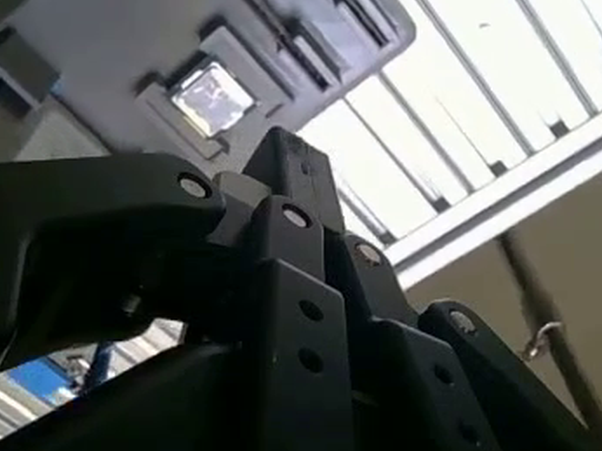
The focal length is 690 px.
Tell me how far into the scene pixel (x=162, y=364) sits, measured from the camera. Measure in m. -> Approximately 0.082 meters.
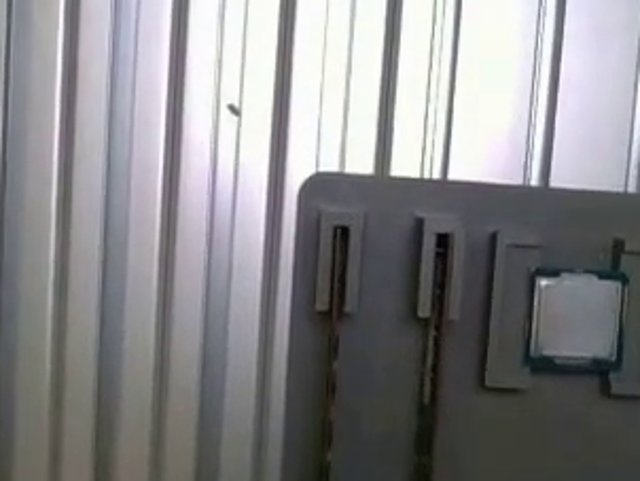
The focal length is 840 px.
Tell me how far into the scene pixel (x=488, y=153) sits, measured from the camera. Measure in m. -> Approximately 0.319 meters.
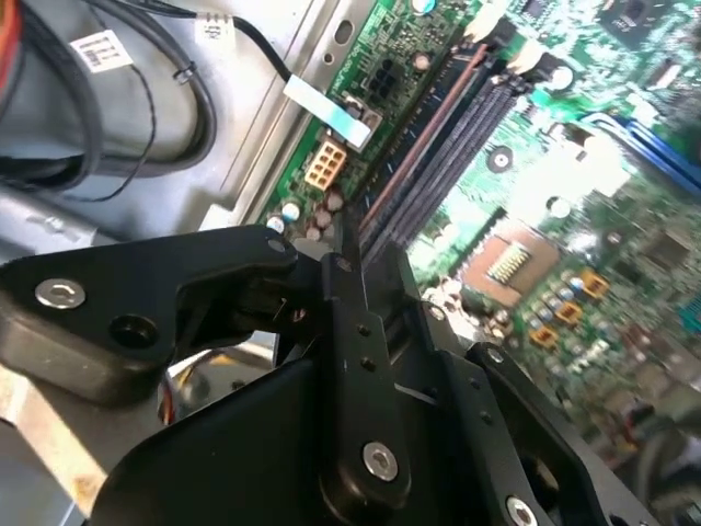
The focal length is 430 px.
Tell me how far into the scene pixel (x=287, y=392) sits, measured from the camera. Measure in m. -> Approximately 0.076 meters.
